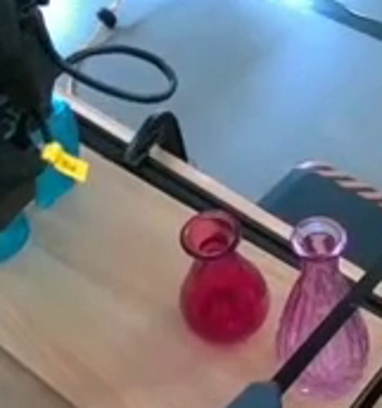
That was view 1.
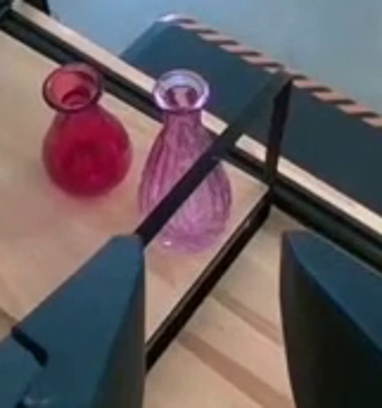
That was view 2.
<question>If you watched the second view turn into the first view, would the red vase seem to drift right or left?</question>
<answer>right</answer>
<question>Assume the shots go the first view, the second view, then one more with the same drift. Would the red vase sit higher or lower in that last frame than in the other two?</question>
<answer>higher</answer>
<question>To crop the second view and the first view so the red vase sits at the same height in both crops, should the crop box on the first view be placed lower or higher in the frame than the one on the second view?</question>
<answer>lower</answer>
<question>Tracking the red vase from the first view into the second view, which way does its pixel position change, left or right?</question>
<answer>left</answer>
